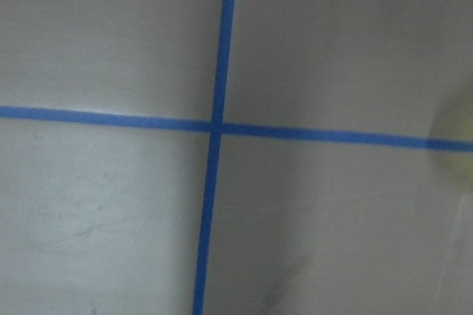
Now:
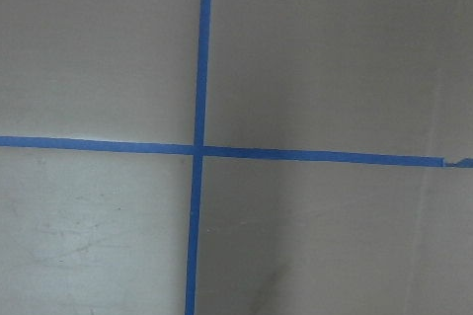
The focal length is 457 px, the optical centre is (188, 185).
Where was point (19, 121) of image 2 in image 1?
[12, 89]
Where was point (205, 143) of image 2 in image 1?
[224, 120]
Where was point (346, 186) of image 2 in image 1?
[379, 173]
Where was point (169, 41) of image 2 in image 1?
[186, 1]
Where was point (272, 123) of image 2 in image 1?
[300, 100]
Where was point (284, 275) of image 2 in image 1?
[304, 269]
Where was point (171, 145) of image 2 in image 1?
[184, 122]
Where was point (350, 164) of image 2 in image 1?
[385, 149]
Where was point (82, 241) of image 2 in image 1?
[82, 225]
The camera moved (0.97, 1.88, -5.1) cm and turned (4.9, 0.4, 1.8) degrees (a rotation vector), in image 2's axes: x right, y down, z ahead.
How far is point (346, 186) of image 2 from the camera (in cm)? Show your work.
Match in image 1: (379, 173)
Lens distortion: small
With the camera's turn undone = (379, 173) rotated by (-4.9, -0.4, -1.8) degrees = (376, 206)
Disparity in x = 376 − 346 = 30 px
Pixels from centre = 376 − 188 = 188 px
Depth = (focal length × move right − pixels from centre × move ahead) ÷ disparity = (457 × 0.97 − 188 × (-5.1)) ÷ 30 = (443.29 − (-958.8)) ÷ 30 = 1402.09 ÷ 30 = 46.7 cm
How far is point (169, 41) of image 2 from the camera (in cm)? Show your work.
Match in image 1: (186, 1)
Lens distortion: small
With the camera's turn undone = (186, 1) rotated by (-4.9, -0.4, -1.8) degrees = (178, 45)
Disparity in x = 178 − 169 = 9 px, too small to triangulate
Estimated depth ≈ 44.1 cm
